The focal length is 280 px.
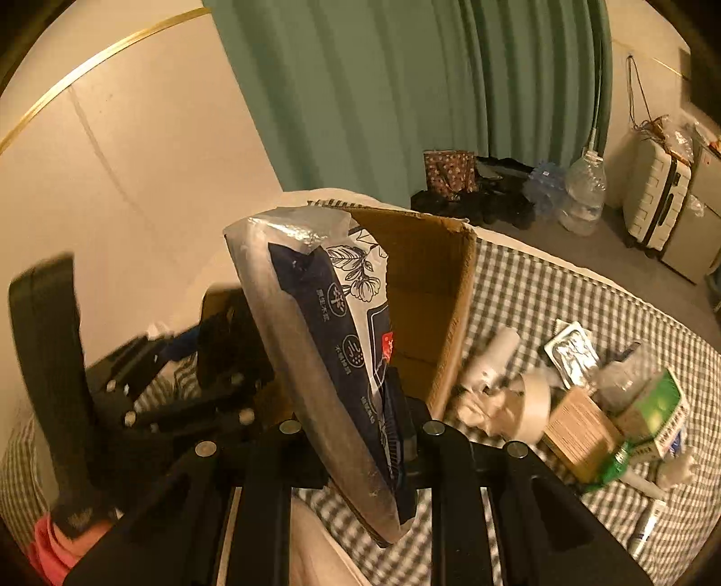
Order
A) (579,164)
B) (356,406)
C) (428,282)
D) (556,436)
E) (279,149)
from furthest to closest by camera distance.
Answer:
(579,164)
(279,149)
(428,282)
(556,436)
(356,406)

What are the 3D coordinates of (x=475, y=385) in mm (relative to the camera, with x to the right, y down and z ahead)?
(121, 90, 268)

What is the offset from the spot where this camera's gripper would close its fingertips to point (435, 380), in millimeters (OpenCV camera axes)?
(51, 19, 54)

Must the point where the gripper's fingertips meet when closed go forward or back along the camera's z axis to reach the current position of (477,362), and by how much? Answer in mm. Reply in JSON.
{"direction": "forward", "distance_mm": 158}

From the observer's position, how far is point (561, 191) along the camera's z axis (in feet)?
3.470

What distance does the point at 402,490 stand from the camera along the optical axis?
0.233 ft

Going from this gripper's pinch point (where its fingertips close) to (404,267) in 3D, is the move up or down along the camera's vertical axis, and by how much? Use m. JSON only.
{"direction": "up", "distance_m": 0.080}

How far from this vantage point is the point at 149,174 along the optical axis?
359 millimetres

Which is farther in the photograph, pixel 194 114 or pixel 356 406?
pixel 194 114

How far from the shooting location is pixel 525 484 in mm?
49

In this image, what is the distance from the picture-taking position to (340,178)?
2.797 feet

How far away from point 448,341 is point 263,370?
0.131m

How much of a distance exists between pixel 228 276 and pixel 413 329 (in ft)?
1.226

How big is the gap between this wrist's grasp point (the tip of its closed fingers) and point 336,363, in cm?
6.3

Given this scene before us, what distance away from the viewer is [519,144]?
144.0 centimetres

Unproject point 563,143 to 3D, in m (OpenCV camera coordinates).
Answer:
(1.280, -1.005, 1.189)

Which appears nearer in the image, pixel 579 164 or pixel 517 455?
pixel 517 455

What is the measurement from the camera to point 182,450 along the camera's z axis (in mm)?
84

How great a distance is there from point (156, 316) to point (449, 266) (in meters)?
0.567

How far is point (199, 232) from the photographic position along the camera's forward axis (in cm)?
50.3

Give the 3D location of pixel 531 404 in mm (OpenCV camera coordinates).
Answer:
(161, 98, 213)

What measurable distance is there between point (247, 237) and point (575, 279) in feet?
1.432

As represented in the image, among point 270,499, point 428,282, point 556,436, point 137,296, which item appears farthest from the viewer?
point 137,296

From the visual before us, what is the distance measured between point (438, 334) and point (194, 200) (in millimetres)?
520

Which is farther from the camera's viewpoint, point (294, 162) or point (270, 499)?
point (294, 162)

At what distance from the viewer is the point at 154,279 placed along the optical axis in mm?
446

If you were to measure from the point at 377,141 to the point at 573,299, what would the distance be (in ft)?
2.823
